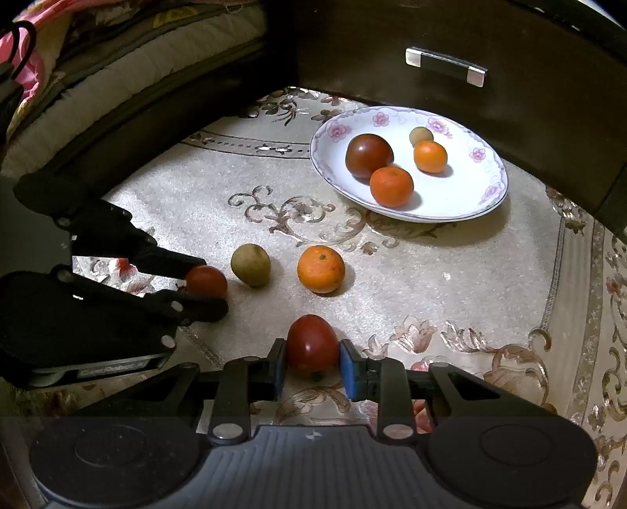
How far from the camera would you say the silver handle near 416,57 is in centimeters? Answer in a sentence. The distance from the camera to the silver handle near 416,57 is 22.9 centimetres.
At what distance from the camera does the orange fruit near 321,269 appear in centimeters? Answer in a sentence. Judging by eye, the orange fruit near 321,269 is 17.9 centimetres from the camera.
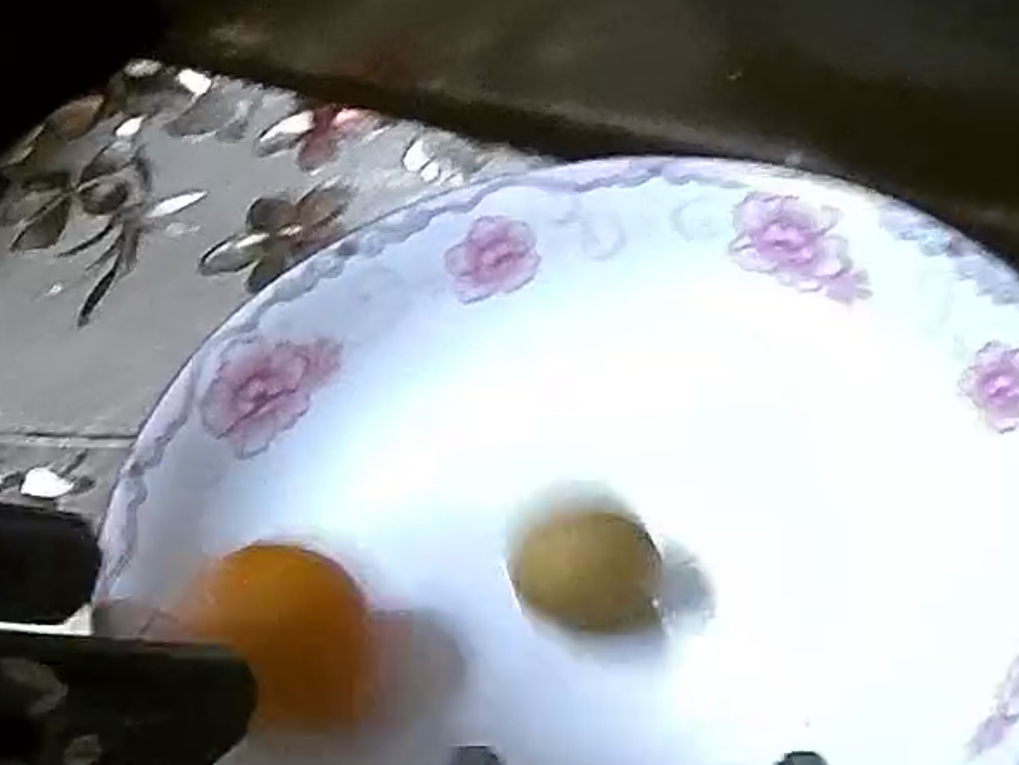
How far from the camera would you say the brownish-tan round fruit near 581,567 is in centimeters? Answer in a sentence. The distance from the camera to the brownish-tan round fruit near 581,567 is 21.5 centimetres.
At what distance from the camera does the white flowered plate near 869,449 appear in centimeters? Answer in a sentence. Judging by eye, the white flowered plate near 869,449 is 24.3 centimetres from the camera.
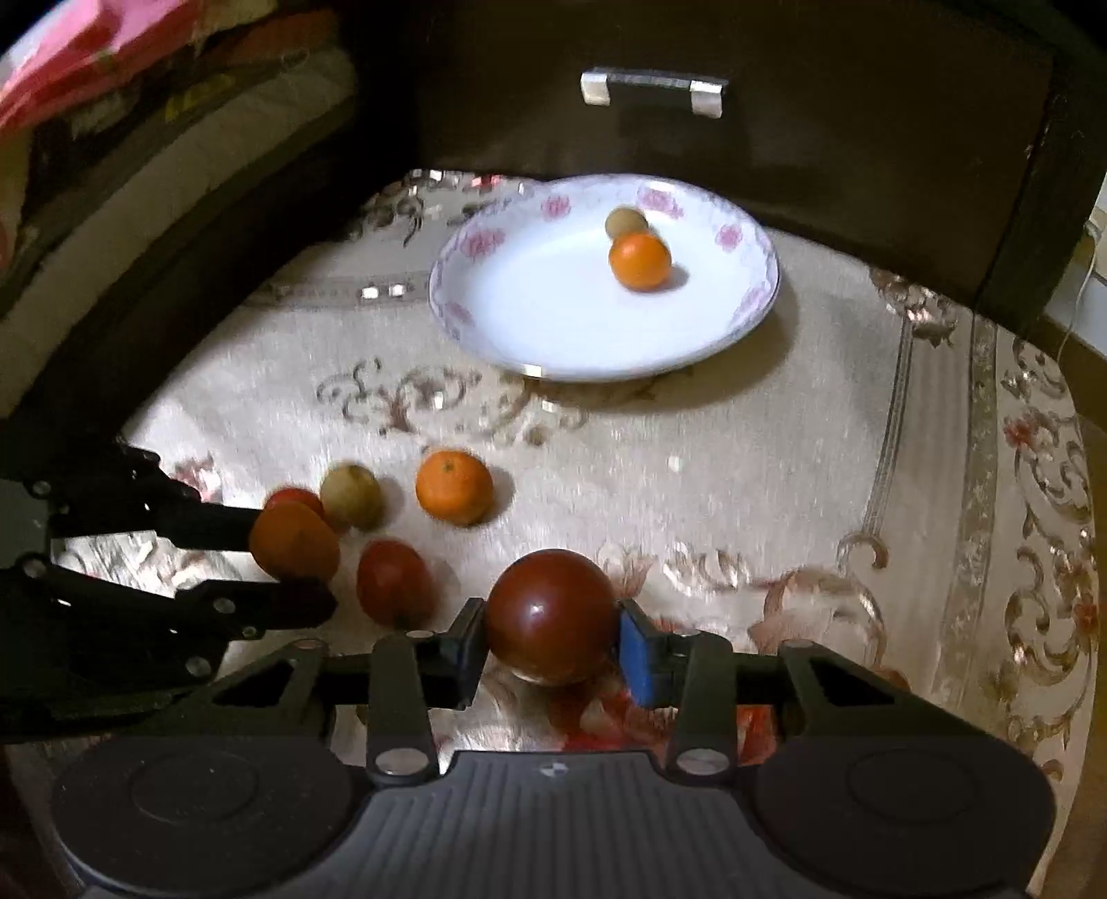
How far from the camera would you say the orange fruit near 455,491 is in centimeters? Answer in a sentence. The distance from the camera to the orange fruit near 455,491 is 19.3 centimetres.
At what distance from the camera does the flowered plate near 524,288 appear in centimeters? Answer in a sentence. Judging by eye, the flowered plate near 524,288 is 27.1 centimetres from the camera.
